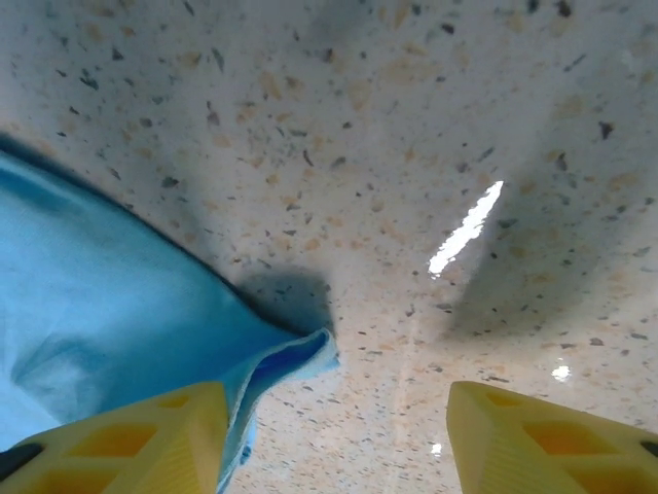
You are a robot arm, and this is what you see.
[INFO] greater camera distance (pixel x=303, y=198, pixel x=399, y=390): Pixel x=399, y=390.
[INFO] pixel x=80, y=256 distance from viewpoint: 0.10 m.
[INFO] the blue t-shirt seen at x=298, y=355 distance from viewpoint: 0.11 m.
[INFO] camera depth of pixel x=460, y=196: 0.07 m.
[INFO] Euclidean the blue t-shirt seen at x=298, y=355–pixel x=460, y=196: 0.06 m.
[INFO] estimated depth of pixel x=132, y=111: 0.07 m.
[INFO] distant one of pixel x=339, y=426, pixel x=80, y=329: Pixel x=339, y=426.
